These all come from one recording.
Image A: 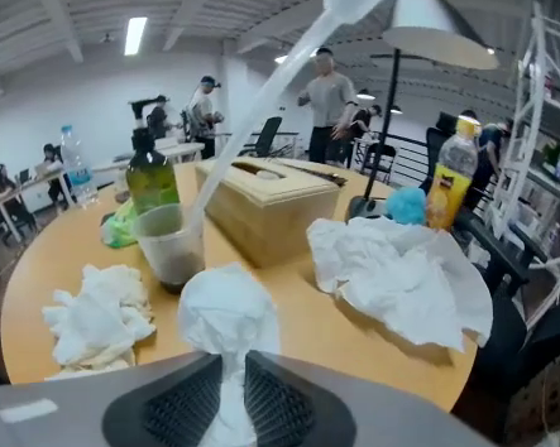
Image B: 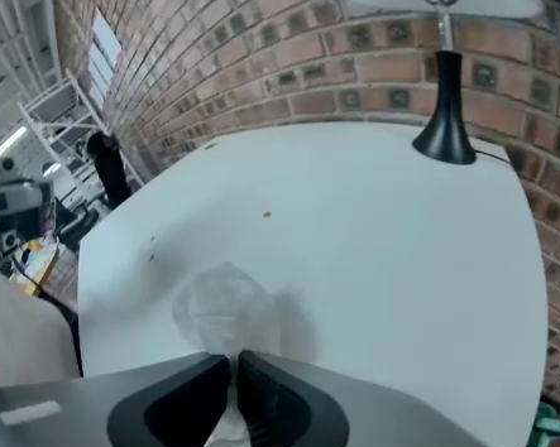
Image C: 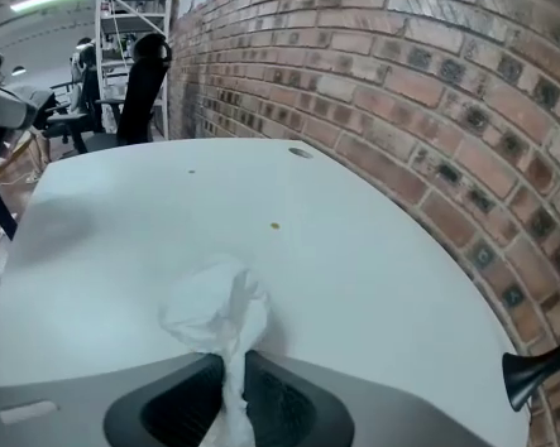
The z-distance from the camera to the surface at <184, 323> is 9.2 centimetres.
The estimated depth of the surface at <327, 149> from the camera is 52.0 centimetres.
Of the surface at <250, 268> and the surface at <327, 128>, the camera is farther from the surface at <327, 128>.
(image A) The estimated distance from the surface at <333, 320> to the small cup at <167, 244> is 16.4 centimetres.
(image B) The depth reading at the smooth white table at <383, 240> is 15.5 centimetres.
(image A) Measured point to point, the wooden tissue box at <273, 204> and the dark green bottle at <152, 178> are 14.6 centimetres apart.
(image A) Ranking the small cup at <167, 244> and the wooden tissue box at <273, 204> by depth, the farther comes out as the wooden tissue box.
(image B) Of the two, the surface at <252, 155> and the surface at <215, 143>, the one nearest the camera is the surface at <252, 155>.
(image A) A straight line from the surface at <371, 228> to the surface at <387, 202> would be 13.2 centimetres long.
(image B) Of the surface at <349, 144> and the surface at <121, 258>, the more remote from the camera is the surface at <349, 144>.
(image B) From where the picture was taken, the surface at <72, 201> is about 165.3 centimetres away.
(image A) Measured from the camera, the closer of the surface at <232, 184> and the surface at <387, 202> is the surface at <232, 184>.
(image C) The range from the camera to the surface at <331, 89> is 46.3 centimetres.
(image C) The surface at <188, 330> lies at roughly 9.2 centimetres from the camera.
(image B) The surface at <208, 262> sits 18.0 centimetres from the camera.
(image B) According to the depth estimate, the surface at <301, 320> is 11.8 centimetres from the camera.
